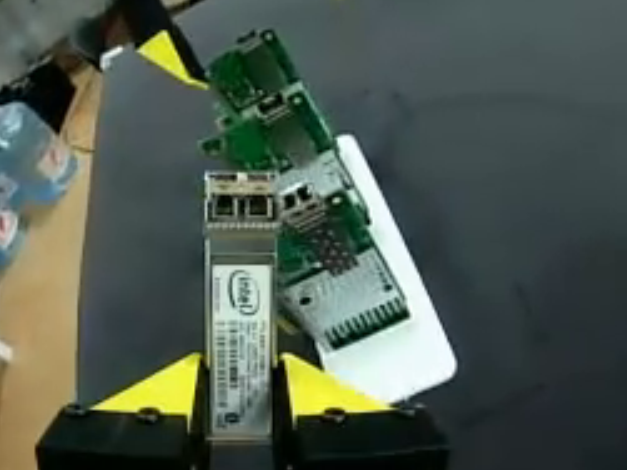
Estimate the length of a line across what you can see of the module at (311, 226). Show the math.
Physical size ≈ 19.6 cm
Endpoints: (225, 54), (366, 336)
Apparent size = sqrt((366 - 225)^2 + (336 - 54)^2) = 315 px
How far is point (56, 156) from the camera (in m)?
2.081
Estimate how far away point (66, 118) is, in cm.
260.1
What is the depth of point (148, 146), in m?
0.599
